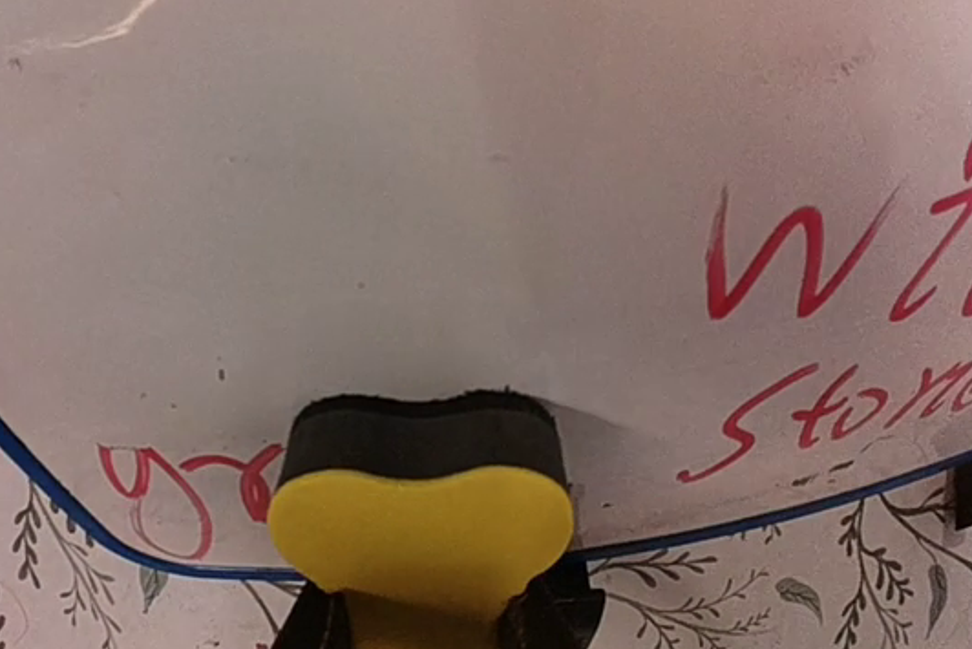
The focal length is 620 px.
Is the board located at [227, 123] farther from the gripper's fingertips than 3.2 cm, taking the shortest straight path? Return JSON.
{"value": true}

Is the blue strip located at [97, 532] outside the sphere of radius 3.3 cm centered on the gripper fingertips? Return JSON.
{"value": true}

